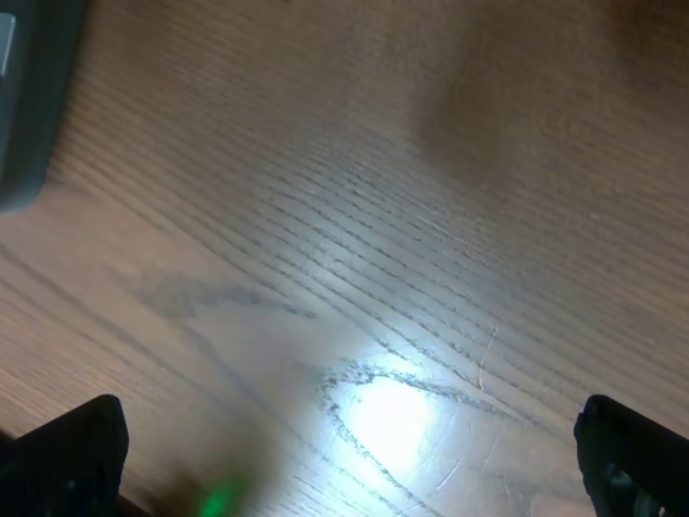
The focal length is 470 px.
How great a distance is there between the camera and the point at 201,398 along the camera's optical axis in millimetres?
263

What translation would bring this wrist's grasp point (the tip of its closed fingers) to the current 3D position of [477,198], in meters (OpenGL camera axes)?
(0.056, 0.059, -0.100)

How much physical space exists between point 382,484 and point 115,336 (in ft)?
0.561

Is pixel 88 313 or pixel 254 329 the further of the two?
pixel 88 313

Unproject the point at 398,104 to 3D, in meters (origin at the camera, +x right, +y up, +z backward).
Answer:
(0.022, 0.064, -0.193)

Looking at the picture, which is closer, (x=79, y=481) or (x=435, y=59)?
(x=79, y=481)

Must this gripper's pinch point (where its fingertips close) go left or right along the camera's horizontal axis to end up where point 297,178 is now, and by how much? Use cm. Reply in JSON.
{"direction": "left", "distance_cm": 2.1}

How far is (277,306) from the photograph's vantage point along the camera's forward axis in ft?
0.769

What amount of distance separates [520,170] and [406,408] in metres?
0.125

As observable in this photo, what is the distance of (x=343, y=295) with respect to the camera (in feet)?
0.733

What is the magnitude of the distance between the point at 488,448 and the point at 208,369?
152 millimetres

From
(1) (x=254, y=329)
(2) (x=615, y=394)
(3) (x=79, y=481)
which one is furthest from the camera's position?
(1) (x=254, y=329)

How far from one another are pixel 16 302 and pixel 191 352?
120mm

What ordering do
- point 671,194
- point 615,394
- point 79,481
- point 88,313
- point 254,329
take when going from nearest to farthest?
point 79,481 < point 671,194 < point 615,394 < point 254,329 < point 88,313

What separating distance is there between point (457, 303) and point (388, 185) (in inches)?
2.41

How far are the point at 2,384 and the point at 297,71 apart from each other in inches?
11.10

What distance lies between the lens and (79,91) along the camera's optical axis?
22.9cm

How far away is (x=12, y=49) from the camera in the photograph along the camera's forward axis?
0.607ft

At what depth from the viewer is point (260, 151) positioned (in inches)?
8.44

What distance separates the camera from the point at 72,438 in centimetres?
8.0

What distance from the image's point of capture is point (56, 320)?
276 mm

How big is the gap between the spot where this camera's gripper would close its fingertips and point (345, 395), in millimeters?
148

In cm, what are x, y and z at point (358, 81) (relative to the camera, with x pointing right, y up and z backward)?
(0.6, 7.4, -19.5)

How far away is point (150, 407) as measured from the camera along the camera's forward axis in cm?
27.6

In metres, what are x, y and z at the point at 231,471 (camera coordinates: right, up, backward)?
(-0.066, -0.125, -0.273)

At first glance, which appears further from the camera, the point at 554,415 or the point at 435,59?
the point at 554,415

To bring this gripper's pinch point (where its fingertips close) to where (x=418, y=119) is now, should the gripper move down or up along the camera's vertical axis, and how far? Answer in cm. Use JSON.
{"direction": "up", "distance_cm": 9.1}
